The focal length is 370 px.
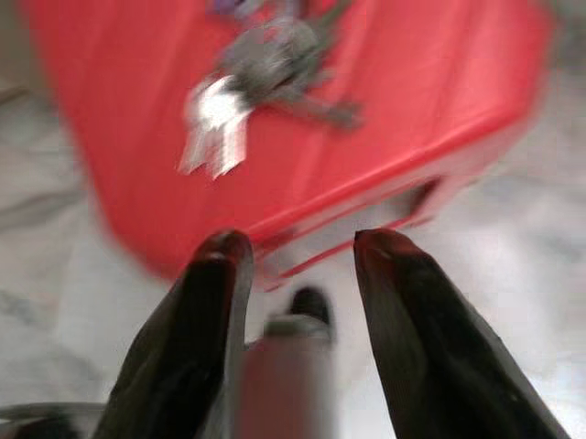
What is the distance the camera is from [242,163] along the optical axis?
19.6 cm

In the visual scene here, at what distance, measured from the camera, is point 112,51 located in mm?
219

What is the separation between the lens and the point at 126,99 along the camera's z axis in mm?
213

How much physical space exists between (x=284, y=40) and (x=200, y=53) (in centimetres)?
4.9

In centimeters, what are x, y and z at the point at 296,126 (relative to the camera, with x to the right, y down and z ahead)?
(0.3, -4.7, 19.5)

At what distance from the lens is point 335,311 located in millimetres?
599

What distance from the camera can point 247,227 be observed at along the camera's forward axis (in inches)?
7.59

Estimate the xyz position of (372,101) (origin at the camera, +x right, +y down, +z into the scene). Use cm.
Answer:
(4.2, -6.0, 19.1)

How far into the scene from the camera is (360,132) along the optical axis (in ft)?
0.624

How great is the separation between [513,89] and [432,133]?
47 millimetres

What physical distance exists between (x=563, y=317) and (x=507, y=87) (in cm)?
53.3

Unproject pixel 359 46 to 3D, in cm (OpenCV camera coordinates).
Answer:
(3.7, -9.1, 19.6)

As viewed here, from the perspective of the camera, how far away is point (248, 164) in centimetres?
19.6

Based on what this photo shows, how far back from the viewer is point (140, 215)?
0.203 metres

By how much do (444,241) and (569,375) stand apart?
0.266 meters

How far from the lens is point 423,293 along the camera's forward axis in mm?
66

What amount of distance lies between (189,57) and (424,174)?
0.488 feet

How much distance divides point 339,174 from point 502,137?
0.320 ft
